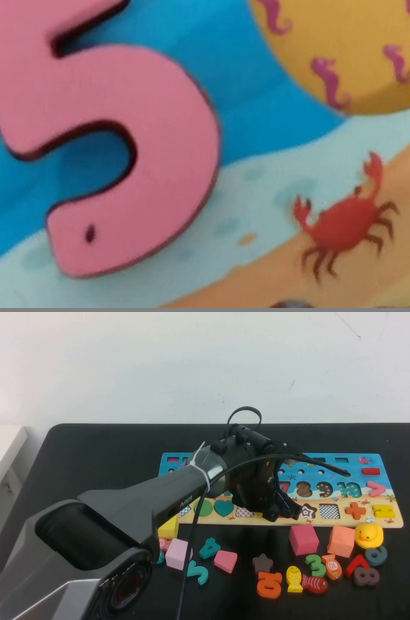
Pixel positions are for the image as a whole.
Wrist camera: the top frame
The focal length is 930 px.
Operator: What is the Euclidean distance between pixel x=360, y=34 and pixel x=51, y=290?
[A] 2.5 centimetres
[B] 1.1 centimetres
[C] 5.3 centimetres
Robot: C
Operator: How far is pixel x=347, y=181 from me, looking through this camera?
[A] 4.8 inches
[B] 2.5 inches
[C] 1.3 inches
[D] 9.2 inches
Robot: A
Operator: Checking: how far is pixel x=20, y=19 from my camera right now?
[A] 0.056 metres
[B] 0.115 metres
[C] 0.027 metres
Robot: B
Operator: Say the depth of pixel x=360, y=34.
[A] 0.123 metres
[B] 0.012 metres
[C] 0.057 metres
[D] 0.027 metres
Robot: A
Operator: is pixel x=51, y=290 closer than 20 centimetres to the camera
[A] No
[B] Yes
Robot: B
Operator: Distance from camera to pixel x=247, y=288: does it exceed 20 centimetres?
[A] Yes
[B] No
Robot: B
